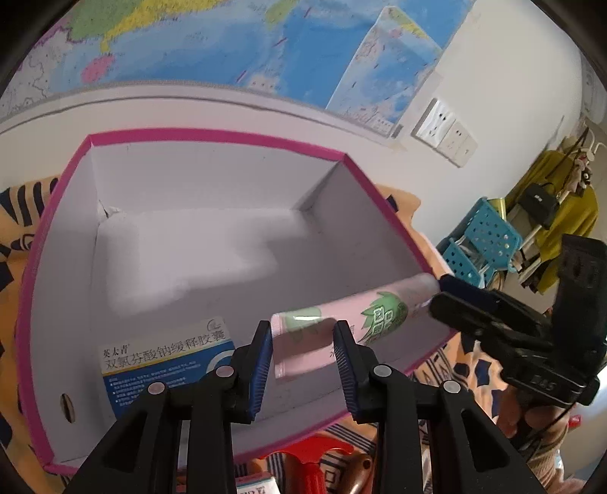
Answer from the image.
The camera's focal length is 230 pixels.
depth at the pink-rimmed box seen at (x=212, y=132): 181 mm.
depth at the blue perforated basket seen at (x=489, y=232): 648 mm.
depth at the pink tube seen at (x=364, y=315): 132 mm.
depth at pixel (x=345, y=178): 270 mm.
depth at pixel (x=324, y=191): 304 mm.
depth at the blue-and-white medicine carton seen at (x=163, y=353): 133 mm.
